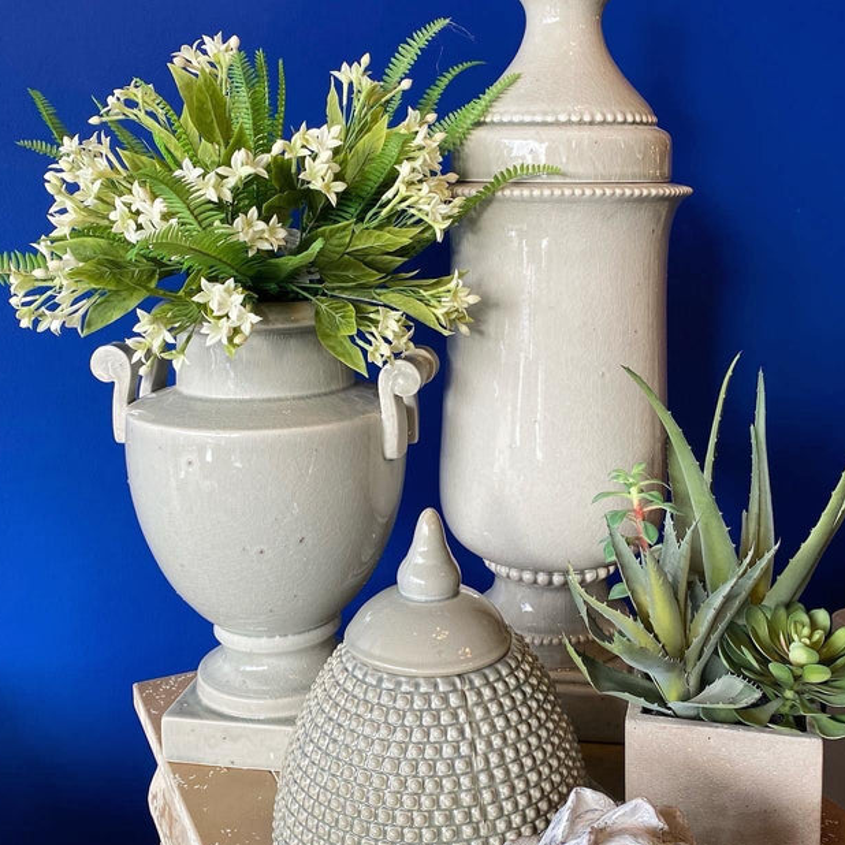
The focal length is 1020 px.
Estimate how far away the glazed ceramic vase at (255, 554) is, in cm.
78.3
